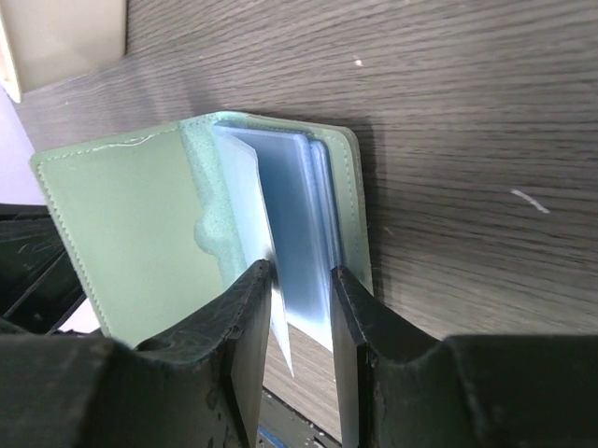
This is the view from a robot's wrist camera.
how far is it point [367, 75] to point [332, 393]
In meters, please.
0.174
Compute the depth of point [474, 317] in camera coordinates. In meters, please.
0.128
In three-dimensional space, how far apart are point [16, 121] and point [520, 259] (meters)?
0.725
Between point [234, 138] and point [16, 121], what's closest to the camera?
point [234, 138]
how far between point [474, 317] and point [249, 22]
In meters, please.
0.128
